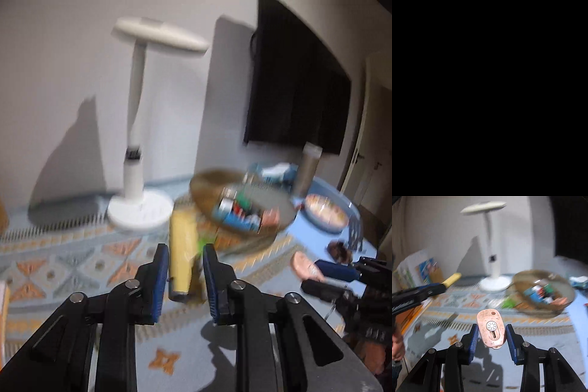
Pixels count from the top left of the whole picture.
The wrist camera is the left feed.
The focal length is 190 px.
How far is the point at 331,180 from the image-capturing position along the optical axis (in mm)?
1447

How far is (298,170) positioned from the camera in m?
0.60

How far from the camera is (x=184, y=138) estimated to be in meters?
0.51

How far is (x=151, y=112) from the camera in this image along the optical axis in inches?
16.83

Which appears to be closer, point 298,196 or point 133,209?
point 133,209

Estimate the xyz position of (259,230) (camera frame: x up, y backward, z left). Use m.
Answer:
(-0.060, -0.317, -0.115)

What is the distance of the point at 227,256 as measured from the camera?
34.9 cm

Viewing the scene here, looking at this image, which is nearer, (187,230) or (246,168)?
(187,230)

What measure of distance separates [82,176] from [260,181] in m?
0.50

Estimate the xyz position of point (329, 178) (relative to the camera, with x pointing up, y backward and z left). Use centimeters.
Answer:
(16.5, -136.5, -121.5)

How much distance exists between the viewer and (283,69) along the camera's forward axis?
16.72 inches

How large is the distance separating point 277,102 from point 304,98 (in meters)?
0.18

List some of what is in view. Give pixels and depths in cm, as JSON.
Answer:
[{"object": "yellow case", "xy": [182, 256], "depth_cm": 11.6}]

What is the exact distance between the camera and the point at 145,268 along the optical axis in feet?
0.30

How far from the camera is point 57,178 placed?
1.234ft

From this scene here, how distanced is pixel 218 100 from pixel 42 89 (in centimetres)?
47.9

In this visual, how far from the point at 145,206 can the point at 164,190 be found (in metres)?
0.11

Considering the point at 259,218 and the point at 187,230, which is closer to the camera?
the point at 187,230
